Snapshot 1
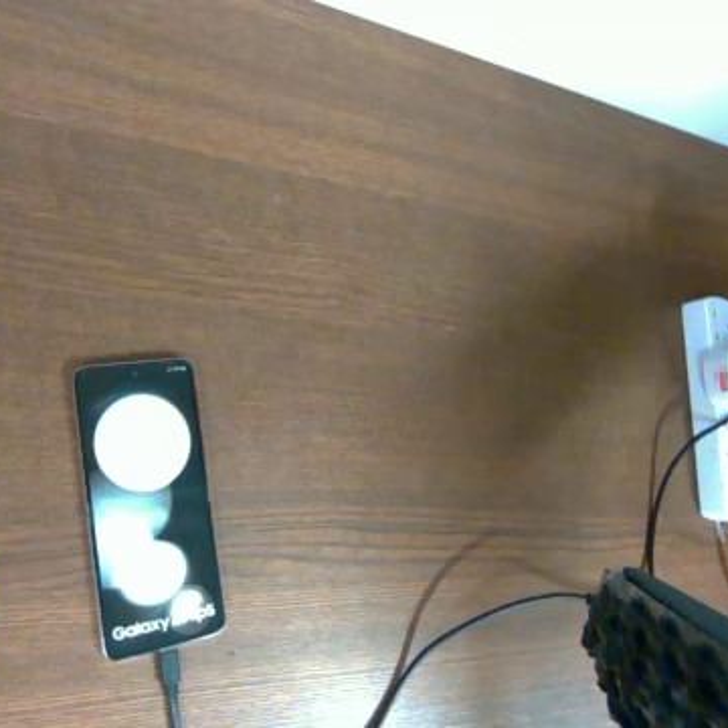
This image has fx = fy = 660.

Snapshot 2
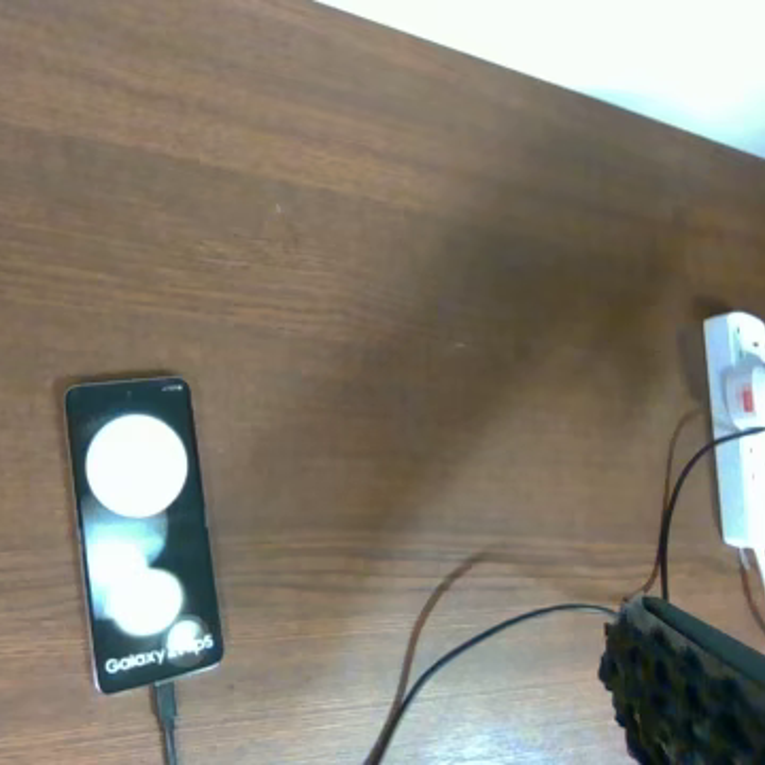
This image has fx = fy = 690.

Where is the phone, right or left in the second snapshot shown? Left
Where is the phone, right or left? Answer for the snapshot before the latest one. Left
